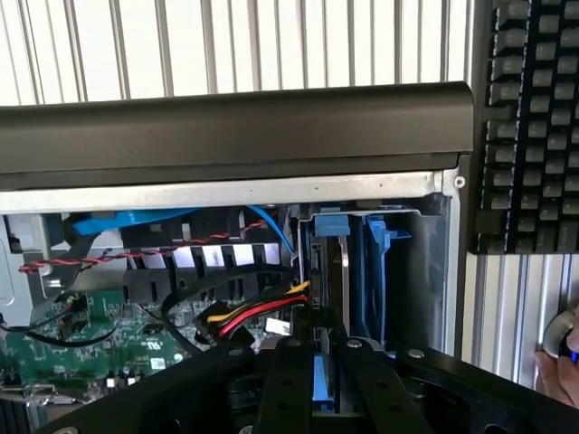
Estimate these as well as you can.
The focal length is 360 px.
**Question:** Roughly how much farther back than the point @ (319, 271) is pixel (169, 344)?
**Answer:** Around 15.8 centimeters

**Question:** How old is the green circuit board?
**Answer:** I can't tell the board's age from this picture.

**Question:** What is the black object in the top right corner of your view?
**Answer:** It is a black keyboard.

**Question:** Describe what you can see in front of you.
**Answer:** My black gripper is over an open computer case with cables, a green circuit board and blue plastic parts inside, all resting on a pale ribbed surface, with part of a person's hand at the right edge.

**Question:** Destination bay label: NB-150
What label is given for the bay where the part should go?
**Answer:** The destination bay label is NB-150.

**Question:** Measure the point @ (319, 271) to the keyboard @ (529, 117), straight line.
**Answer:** Around 22.9 centimeters

